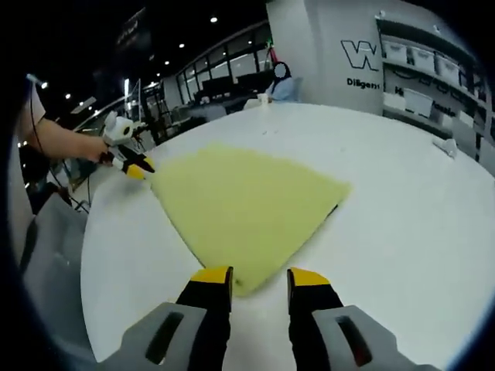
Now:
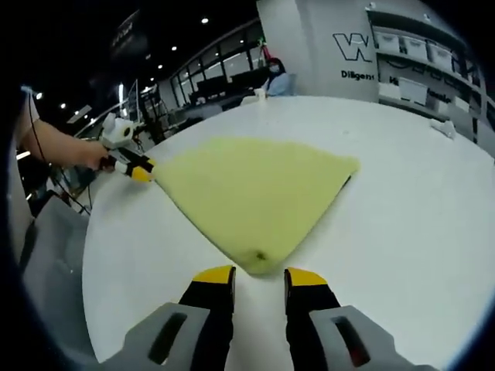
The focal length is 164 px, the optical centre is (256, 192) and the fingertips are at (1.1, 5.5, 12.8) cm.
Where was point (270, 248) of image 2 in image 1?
[249, 273]
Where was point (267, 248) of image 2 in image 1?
[246, 273]
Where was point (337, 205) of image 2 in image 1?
[325, 228]
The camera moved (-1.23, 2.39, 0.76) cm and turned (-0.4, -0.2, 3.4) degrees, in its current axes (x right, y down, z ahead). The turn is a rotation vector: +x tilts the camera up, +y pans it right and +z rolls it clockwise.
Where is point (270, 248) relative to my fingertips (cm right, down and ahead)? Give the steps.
Same point in image 1: (249, 273)
Lens distortion: too large to triangulate
Depth ≈ 13.6 cm
Right of the camera ≈ 1.2 cm
Down from the camera ≈ 4.8 cm
Offset = (right, down, depth) − fingertips = (1.2, 4.8, 13.6) − (1.1, 5.5, 12.8) = (0.1, -0.7, 0.8) cm
Between the fingers? maybe
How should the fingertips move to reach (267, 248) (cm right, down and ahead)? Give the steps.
Same point in image 1: (246, 273)
Lens distortion: too large to triangulate
Depth ≈ 13.6 cm
Right of the camera ≈ 1.0 cm
Down from the camera ≈ 4.8 cm
Offset = (right, down, depth) − fingertips = (1.0, 4.8, 13.6) − (1.1, 5.5, 12.8) = (-0.1, -0.7, 0.8) cm
Between the fingers? maybe
